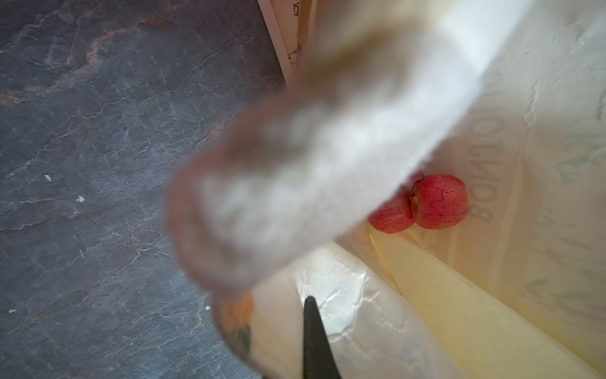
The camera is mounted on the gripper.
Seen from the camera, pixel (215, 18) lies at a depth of 201 mm.
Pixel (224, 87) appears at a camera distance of 219 mm.
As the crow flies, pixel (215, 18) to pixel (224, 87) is 56 mm.
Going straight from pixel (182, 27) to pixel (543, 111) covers 304 mm.
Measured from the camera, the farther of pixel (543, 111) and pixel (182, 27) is pixel (182, 27).
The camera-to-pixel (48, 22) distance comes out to 173 mm.
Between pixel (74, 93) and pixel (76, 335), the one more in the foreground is pixel (74, 93).
